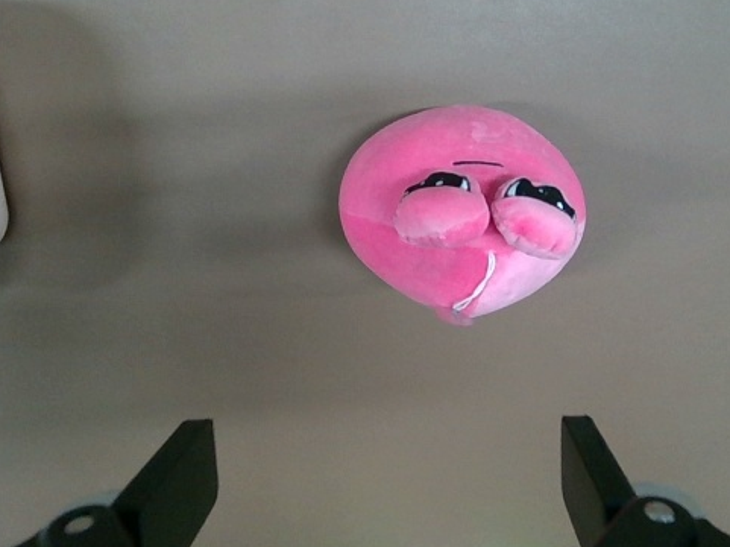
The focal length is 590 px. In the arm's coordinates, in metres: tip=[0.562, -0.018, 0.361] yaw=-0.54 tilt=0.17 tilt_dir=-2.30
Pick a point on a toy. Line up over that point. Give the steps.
Toy: pixel (462, 207)
Spot straight below the gripper: (414, 230)
Error right in the image ≈ 0.027 m
Error up in the image ≈ 0.015 m
Image right, in the arm's axes = (cos(yaw), sin(yaw)) = (cos(-0.54), sin(-0.54)) = (0.858, -0.514)
Image up, in the arm's axes = (-sin(yaw), cos(yaw)) = (0.514, 0.858)
Move = error right · image right + error up · image up = 0.027 · (0.858, -0.514) + 0.015 · (0.514, 0.858) = (0.031, -0.001) m
Goal = tip + move = (0.562, -0.018) + (0.031, -0.001) = (0.593, -0.019) m
Distance to move = √(0.031² + (-0.001)²) = 0.031 m
Lined up before the move (within 0.02 m)? 0.031 ≥ 0.02, so no
